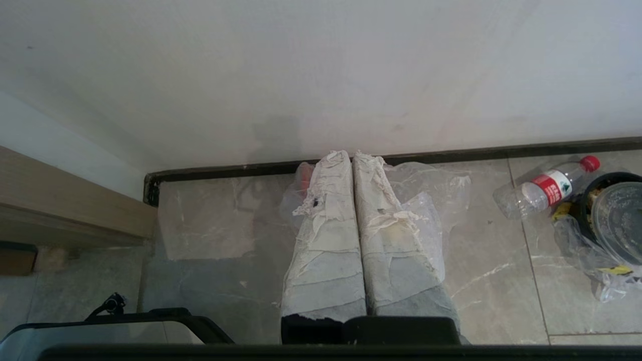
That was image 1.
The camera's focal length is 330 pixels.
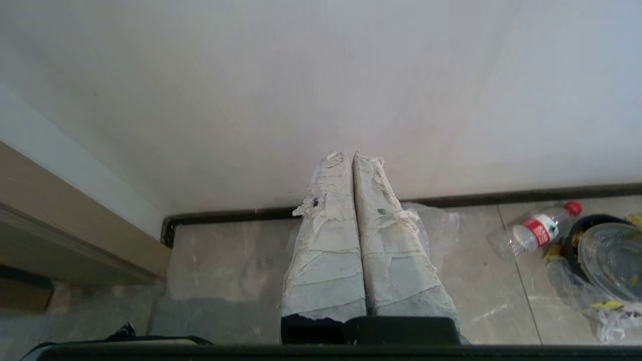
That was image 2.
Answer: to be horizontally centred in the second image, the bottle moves left.
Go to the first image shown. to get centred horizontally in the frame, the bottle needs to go left.
